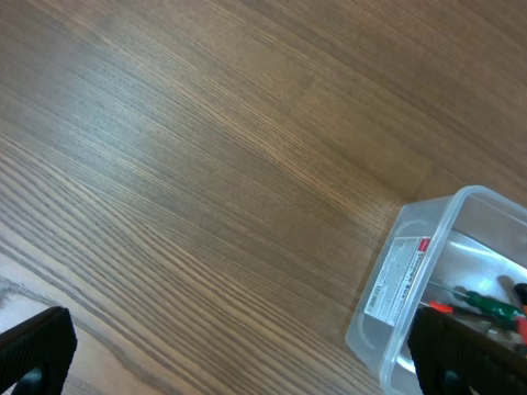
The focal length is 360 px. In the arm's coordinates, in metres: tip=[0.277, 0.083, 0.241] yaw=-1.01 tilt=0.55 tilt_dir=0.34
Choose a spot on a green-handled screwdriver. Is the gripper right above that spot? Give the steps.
Green-handled screwdriver: pixel (504, 312)
Going straight down, the gripper lands at: (209, 253)
Gap right in the picture ~ 0.303 m
Gap up in the picture ~ -0.061 m
Picture right, in the arm's axes = (cos(yaw), sin(yaw)) = (cos(-1.01), sin(-1.01)) = (0.532, -0.847)
Picture up, in the arm's axes = (-sin(yaw), cos(yaw)) = (0.847, 0.532)
Move = gap right * picture right + gap up * picture up = 0.303 * (0.532, -0.847) + (-0.061) * (0.847, 0.532) = (0.110, -0.289) m
New position = tip + move = (0.277, 0.083) + (0.110, -0.289) = (0.387, -0.206) m
Distance to move = sqrt(0.110**2 + (-0.289)**2) = 0.309 m
Lined up (within 0.02 m)? 0.309 >= 0.02, so no
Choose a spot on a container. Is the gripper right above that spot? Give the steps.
Container: pixel (468, 241)
Going straight down, the gripper lands at: (209, 253)
Gap right in the picture ~ 0.279 m
Gap up in the picture ~ 0.011 m
Picture right, in the arm's axes = (cos(yaw), sin(yaw)) = (cos(-1.01), sin(-1.01)) = (0.532, -0.847)
Picture up, in the arm's axes = (-sin(yaw), cos(yaw)) = (0.847, 0.532)
Move = gap right * picture right + gap up * picture up = 0.279 * (0.532, -0.847) + 0.011 * (0.847, 0.532) = (0.158, -0.230) m
New position = tip + move = (0.277, 0.083) + (0.158, -0.230) = (0.435, -0.147) m
Distance to move = sqrt(0.158**2 + (-0.230)**2) = 0.279 m
Lined up (within 0.02 m)? 0.279 >= 0.02, so no
